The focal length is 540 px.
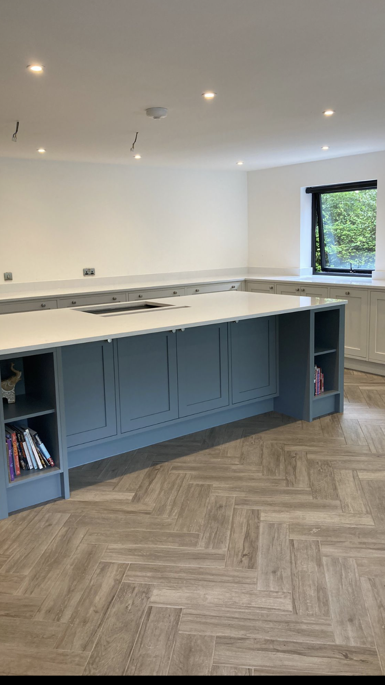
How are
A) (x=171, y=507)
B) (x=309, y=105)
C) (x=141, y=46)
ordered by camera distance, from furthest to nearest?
(x=309, y=105) → (x=171, y=507) → (x=141, y=46)

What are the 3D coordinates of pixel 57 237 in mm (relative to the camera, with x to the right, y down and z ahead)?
(-1460, -1140, 5806)

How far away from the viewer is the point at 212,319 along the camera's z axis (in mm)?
3315

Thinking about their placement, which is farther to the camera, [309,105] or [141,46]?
[309,105]

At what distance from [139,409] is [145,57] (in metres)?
1.95

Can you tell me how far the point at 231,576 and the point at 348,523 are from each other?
708 millimetres

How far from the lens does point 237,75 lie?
9.39ft

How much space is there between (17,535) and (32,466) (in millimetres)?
381

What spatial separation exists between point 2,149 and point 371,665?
4766mm

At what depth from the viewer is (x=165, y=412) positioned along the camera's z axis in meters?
3.49

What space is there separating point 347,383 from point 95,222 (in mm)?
3227

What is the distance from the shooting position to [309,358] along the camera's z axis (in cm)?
387

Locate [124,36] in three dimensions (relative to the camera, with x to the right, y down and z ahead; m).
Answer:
(-0.28, -1.28, 2.22)

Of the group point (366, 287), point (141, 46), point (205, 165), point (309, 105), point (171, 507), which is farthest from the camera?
point (205, 165)

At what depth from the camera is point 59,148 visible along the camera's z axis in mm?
4870

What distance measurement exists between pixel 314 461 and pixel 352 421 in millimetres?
838

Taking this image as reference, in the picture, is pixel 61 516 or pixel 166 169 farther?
pixel 166 169

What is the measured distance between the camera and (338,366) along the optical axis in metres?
4.11

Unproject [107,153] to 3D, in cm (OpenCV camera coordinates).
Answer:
(-84, -186, 527)

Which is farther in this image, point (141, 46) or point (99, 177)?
point (99, 177)

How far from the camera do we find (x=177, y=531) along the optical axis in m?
2.54

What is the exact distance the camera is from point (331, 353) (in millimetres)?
4159

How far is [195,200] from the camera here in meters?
6.89
